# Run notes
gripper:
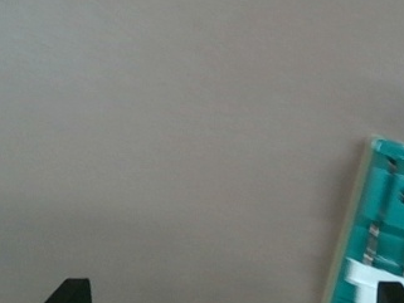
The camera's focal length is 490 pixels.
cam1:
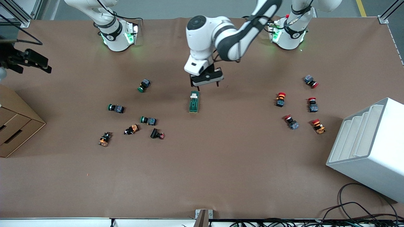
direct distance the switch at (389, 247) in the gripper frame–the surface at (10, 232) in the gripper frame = 24.1 cm
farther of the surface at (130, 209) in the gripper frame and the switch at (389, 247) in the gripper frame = The surface at (130, 209) in the gripper frame
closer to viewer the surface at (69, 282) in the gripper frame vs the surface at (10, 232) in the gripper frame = The surface at (69, 282) in the gripper frame
